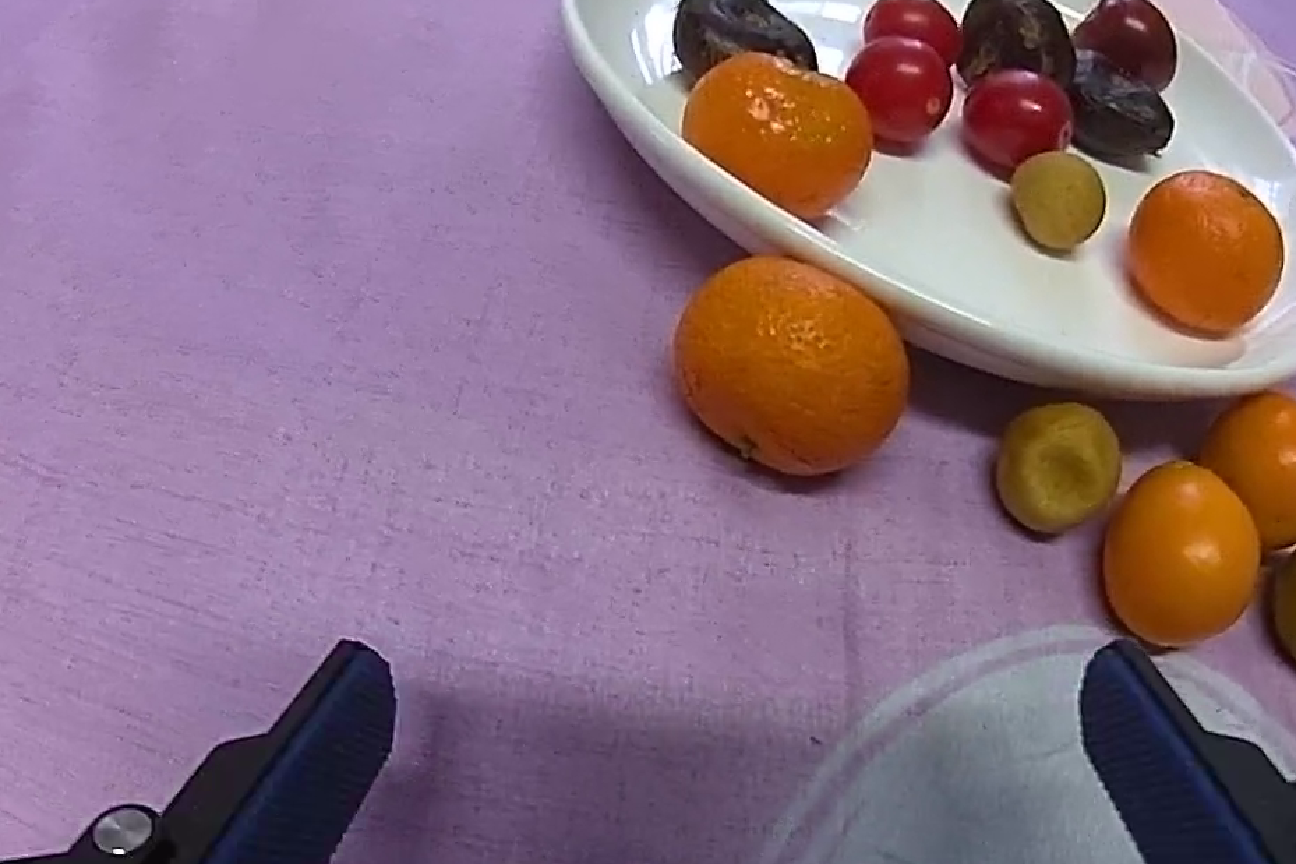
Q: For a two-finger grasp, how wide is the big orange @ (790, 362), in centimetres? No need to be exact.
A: 4 centimetres
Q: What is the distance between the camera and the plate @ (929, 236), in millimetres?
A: 212 millimetres
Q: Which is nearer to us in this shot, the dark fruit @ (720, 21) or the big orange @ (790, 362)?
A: the big orange
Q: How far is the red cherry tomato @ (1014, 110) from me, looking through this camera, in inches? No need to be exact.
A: 9 inches
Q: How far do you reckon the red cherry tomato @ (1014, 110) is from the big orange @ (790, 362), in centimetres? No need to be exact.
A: 13 centimetres
